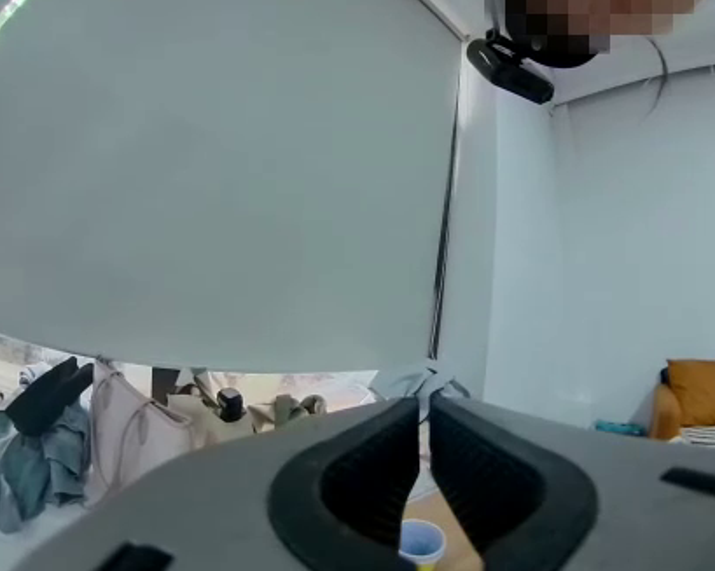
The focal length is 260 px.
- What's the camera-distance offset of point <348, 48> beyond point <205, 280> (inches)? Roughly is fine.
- 7 in
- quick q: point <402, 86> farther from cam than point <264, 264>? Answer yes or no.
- yes
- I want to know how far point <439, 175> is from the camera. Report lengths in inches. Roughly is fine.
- 43 in
